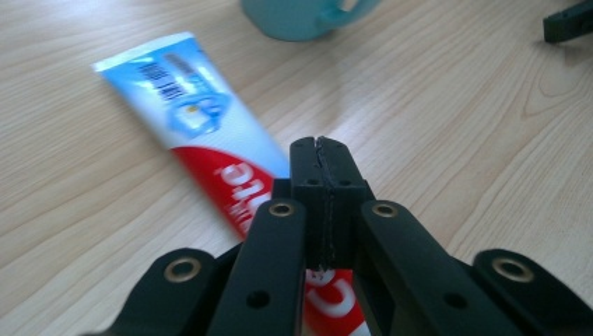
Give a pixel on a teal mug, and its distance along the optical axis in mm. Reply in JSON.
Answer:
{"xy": [301, 17], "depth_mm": 191}

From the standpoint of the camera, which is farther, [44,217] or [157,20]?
[157,20]

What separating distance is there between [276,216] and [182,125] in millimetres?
86

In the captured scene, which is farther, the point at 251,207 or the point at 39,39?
the point at 39,39

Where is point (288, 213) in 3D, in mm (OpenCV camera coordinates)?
(-2, 11, 75)

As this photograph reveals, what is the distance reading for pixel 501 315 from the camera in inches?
1.86

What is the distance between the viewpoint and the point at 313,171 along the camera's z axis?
0.298 ft

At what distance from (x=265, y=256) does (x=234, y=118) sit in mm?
95

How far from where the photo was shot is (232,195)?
0.122 meters

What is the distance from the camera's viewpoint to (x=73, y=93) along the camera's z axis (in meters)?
0.171

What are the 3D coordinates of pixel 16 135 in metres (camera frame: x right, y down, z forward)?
(-0.145, -0.017, 0.156)

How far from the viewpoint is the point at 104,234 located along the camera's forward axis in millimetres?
139

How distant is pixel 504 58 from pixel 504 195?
115 mm

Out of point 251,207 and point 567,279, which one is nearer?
point 251,207

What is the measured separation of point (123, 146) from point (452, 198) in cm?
17.8

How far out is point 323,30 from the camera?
0.665 ft

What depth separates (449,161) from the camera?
0.574 ft

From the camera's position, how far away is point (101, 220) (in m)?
0.141
